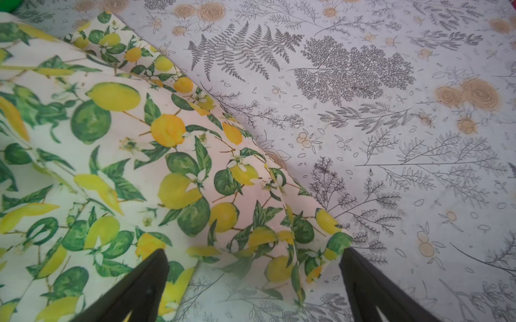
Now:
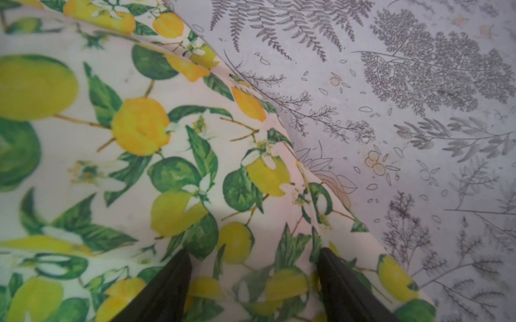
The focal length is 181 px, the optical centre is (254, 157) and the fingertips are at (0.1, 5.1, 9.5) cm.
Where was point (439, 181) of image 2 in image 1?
[352, 147]
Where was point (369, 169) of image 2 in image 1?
[299, 144]
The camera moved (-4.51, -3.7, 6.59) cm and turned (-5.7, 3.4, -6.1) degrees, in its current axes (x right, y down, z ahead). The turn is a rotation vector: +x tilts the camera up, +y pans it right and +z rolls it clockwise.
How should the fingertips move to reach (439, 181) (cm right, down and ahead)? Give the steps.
In image 1: (352, 147)
Lens distortion: small
With the camera's turn undone = (352, 147) rotated by (5.7, -3.4, 6.1) degrees = (341, 139)
Parallax in x = 341 - 439 = -98 px
Pixels from centre = 341 - 254 = 87 px
Depth = (focal length · move right - pixels from centre · move ahead) / parallax = (181 · (-4.51) - 87 · 6.59) / (-98) = (-816.31 - 573.33) / (-98) = -1389.64 / (-98) = 14.2 cm
Right of the camera = (x - centre x) · depth / focal length = (439 - 254) · 14.2 / 181 = 14.5 cm
Down from the camera = (y - centre y) · depth / focal length = (181 - 157) · 14.2 / 181 = 1.9 cm
Offset = (right, down, depth) - fingertips = (14.5, 1.9, 14.2) - (0.1, 5.1, 9.5) = (14.4, -3.2, 4.7) cm
Between the fingers? no
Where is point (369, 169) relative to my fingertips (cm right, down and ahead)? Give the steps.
In image 1: (299, 144)
Lens distortion: small
With the camera's turn undone = (299, 144) rotated by (5.7, -3.4, 6.1) degrees = (290, 130)
Parallax in x = 290 - 369 = -79 px
Pixels from centre = 290 - 254 = 36 px
Depth = (focal length · move right - pixels from centre · move ahead) / parallax = (181 · (-4.51) - 36 · 6.59) / (-79) = (-816.31 - 237.24) / (-79) = -1053.55 / (-79) = 13.3 cm
Right of the camera = (x - centre x) · depth / focal length = (369 - 254) · 13.3 / 181 = 8.5 cm
Down from the camera = (y - centre y) · depth / focal length = (169 - 157) · 13.3 / 181 = 0.9 cm
Offset = (right, down, depth) - fingertips = (8.5, 0.9, 13.3) - (0.1, 5.1, 9.5) = (8.4, -4.2, 3.8) cm
Between the fingers? no
